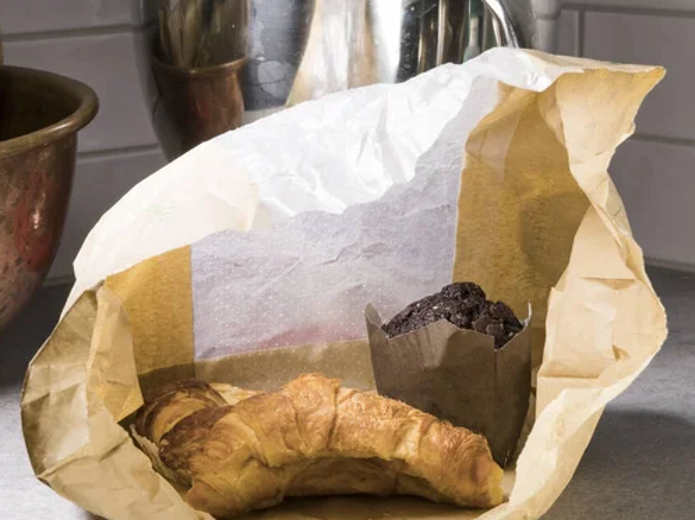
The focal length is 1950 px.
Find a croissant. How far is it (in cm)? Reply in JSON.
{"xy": [314, 449], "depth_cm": 85.4}
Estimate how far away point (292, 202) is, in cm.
87.3
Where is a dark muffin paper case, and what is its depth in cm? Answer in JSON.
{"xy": [457, 378], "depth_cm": 90.2}
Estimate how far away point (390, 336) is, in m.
0.93
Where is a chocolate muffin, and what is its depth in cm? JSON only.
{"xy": [459, 314], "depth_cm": 91.1}
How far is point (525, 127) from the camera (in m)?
0.94
